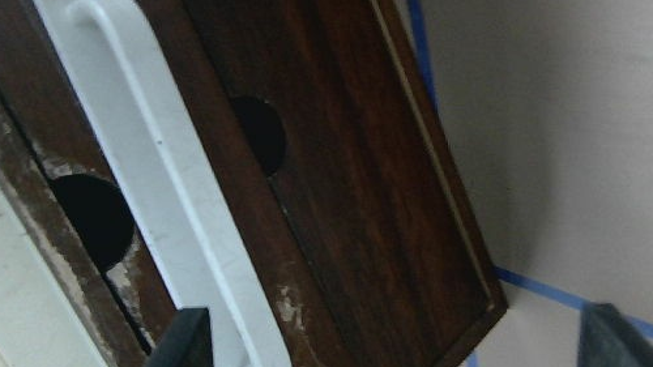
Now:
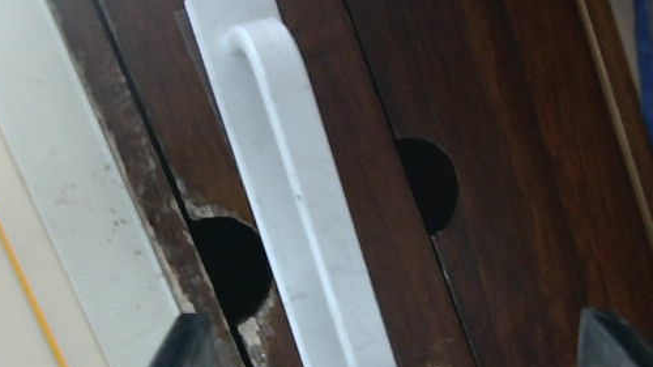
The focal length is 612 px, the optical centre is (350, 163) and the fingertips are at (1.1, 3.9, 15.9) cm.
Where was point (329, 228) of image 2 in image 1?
[189, 167]
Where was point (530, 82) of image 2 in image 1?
[334, 46]
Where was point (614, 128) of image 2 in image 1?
[400, 81]
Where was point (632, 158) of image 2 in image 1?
[416, 104]
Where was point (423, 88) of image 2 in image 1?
[248, 53]
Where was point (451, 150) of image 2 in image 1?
[277, 105]
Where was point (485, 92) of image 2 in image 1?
[298, 55]
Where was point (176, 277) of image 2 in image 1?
[43, 232]
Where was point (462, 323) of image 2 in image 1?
[301, 247]
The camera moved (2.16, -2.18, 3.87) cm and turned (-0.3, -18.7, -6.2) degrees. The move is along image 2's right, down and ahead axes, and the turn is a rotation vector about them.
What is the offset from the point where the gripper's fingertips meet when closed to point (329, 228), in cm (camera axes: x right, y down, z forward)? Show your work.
Match in image 1: (189, 167)
Lens distortion: small
With the camera's turn undone = (189, 167) rotated by (0.3, 18.7, 6.2) degrees = (393, 157)
Disparity in y = 157 - 228 = -71 px
Pixels from centre = 157 - 163 = -6 px
Depth = (focal length × move down - pixels from centre × move ahead) / disparity = (612 × (-2.18) - (-6) × 3.87) / (-71) = (-1334.16 - (-23.22)) / (-71) = -1310.94 / (-71) = 18.5 cm
Right of the camera = (x - centre x) × depth / focal length = (329 - 350) × 18.5 / 612 = -0.6 cm
Down from the camera = (y - centre y) × depth / focal length = (228 - 163) × 18.5 / 612 = 2.0 cm
Offset = (right, down, depth) - fingertips = (-0.6, 2.0, 18.5) - (1.1, 3.9, 15.9) = (-1.7, -1.9, 2.6) cm
Would the fingertips close on that exact spot? no
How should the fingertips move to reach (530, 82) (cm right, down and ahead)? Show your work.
Match in image 1: (334, 46)
Lens distortion: small
With the camera's turn undone = (334, 46) rotated by (0.3, 18.7, 6.2) degrees = (553, 47)
Disparity in y = 47 - 82 = -35 px
Pixels from centre = 47 - 163 = -116 px
Depth = (focal length × move down - pixels from centre × move ahead) / disparity = (612 × (-2.18) - (-116) × 3.87) / (-35) = (-1334.16 - (-448.92)) / (-35) = -885.24 / (-35) = 25.3 cm
Right of the camera = (x - centre x) × depth / focal length = (530 - 350) × 25.3 / 612 = 7.4 cm
Down from the camera = (y - centre y) × depth / focal length = (82 - 163) × 25.3 / 612 = -3.3 cm
Offset = (right, down, depth) - fingertips = (7.4, -3.3, 25.3) - (1.1, 3.9, 15.9) = (6.3, -7.2, 9.4) cm
Would the fingertips close on that exact spot? no
